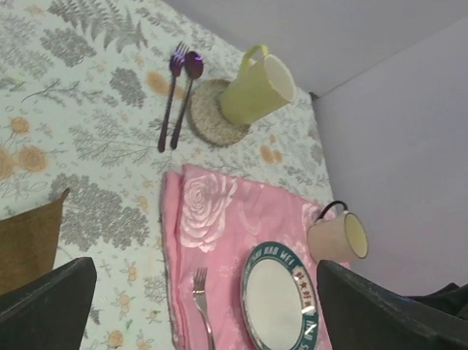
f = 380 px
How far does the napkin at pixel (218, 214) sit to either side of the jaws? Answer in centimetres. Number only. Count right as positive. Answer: 1.6
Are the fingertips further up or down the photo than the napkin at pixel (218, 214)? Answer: down
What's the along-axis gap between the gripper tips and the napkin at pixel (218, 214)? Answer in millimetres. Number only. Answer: 300
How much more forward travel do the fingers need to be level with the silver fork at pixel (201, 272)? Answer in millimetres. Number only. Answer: 196
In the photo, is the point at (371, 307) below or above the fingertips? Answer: below
